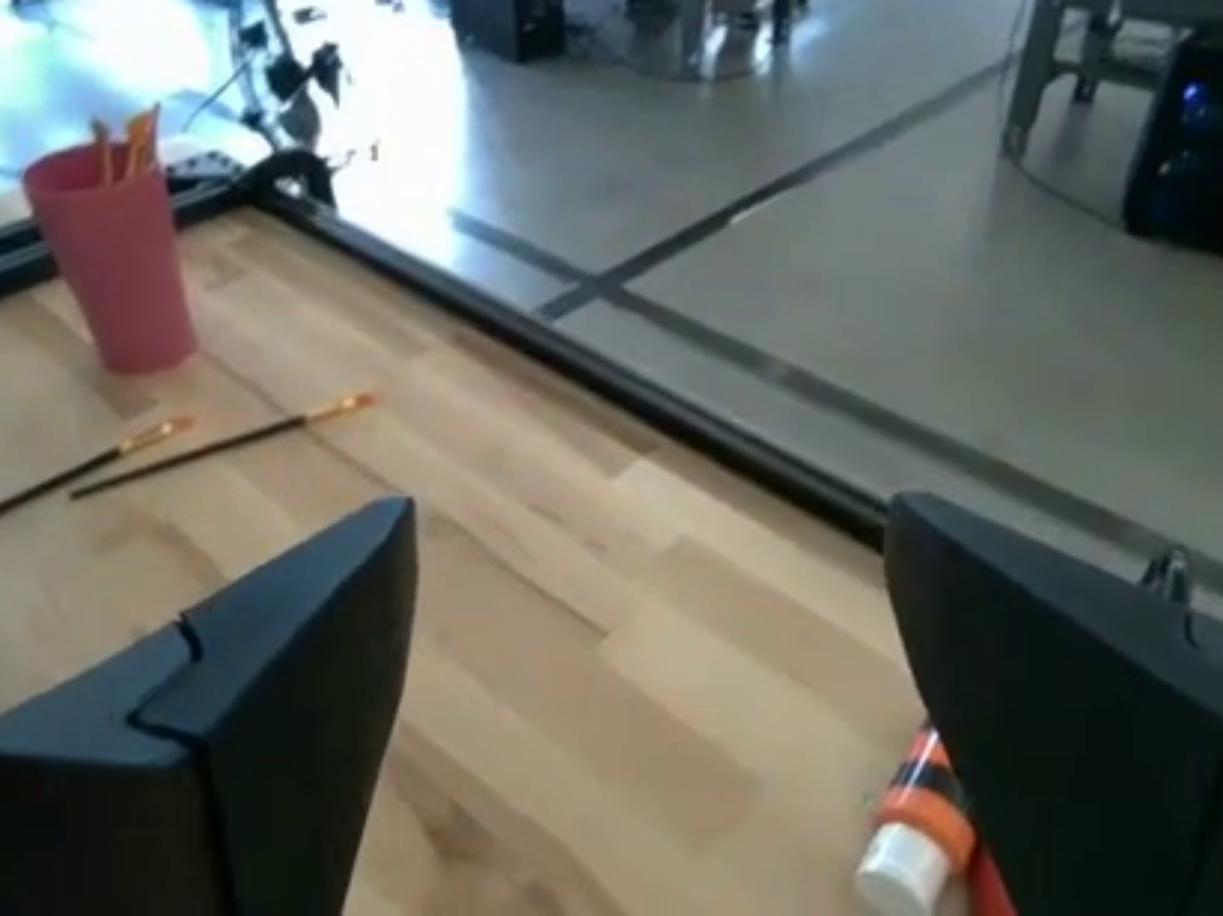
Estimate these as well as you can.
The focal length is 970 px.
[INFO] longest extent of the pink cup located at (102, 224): 14 cm.
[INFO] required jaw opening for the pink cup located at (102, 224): 7 cm.
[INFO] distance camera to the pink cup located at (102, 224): 55 cm.
